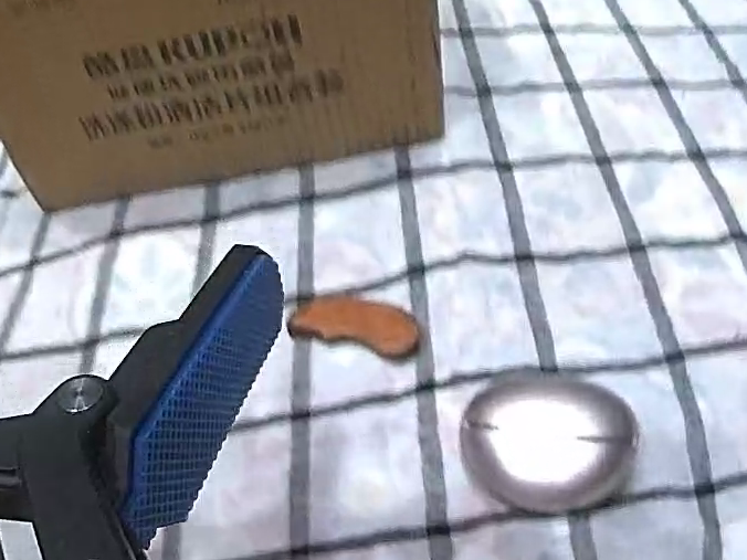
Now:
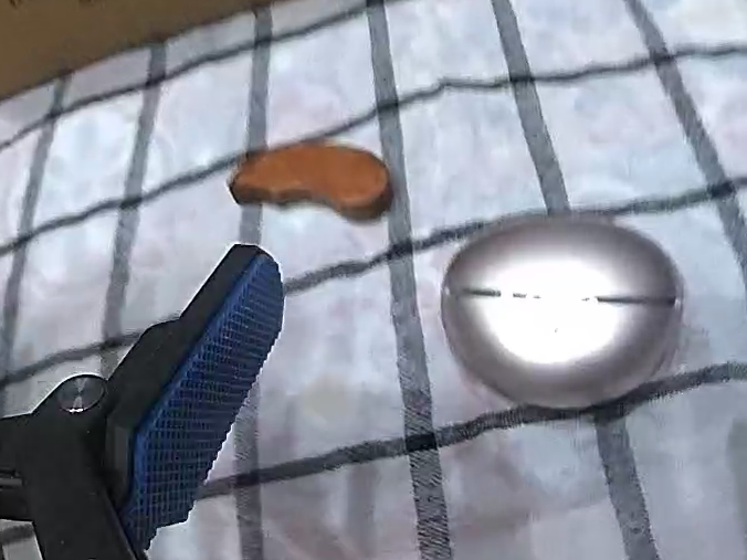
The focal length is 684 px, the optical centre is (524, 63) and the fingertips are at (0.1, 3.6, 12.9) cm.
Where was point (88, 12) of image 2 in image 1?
[156, 153]
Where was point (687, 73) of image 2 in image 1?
[656, 261]
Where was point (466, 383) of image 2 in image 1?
[475, 491]
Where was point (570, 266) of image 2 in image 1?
[556, 412]
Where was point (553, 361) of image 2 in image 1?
[539, 480]
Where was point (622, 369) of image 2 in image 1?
[590, 486]
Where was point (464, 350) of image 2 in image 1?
[475, 467]
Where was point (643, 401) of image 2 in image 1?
[605, 509]
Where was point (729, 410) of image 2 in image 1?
[668, 518]
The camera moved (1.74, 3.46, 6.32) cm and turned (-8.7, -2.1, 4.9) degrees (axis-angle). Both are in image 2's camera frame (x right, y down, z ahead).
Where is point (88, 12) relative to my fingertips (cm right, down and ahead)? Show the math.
In image 1: (156, 153)
Lens distortion: too large to triangulate
Depth by eye ≈ 24.7 cm
Right of the camera ≈ -18.5 cm
Down from the camera ≈ -2.2 cm
Offset = (right, down, depth) - fingertips = (-18.5, -2.2, 24.7) - (0.1, 3.6, 12.9) = (-18.6, -5.8, 11.8) cm
Between the fingers? no
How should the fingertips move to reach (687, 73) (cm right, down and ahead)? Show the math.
In image 1: (656, 261)
Lens distortion: too large to triangulate
Depth by eye ≈ 24.2 cm
Right of the camera = (x - centre x) * depth / focal length = (687 - 524) * 24.2 / 684 = 5.8 cm
Down from the camera = (y - centre y) * depth / focal length = (73 - 63) * 24.2 / 684 = 0.4 cm
Offset = (right, down, depth) - fingertips = (5.8, 0.4, 24.2) - (0.1, 3.6, 12.9) = (5.7, -3.2, 11.3) cm
Between the fingers? no
